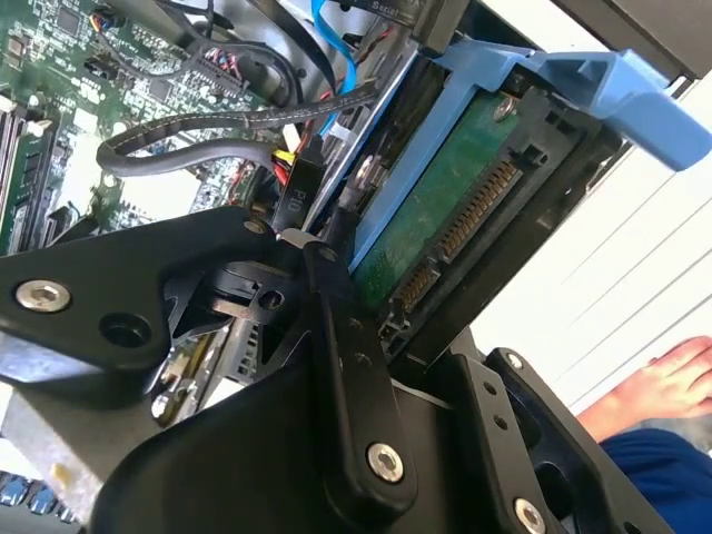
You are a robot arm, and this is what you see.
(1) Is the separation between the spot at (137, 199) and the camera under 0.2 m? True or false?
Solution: false
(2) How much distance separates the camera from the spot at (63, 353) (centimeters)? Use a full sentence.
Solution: From the viewpoint of this photo, the spot at (63, 353) is 6.0 cm away.
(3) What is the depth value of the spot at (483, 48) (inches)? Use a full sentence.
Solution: The z-distance from the camera to the spot at (483, 48) is 4.3 in.
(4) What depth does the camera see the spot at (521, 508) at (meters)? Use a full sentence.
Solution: Looking through the camera, the spot at (521, 508) is about 0.070 m away.
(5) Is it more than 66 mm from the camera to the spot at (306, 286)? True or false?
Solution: true
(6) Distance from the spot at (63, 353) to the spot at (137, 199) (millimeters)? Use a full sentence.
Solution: From the spot at (137, 199) to the spot at (63, 353) it is 285 mm.
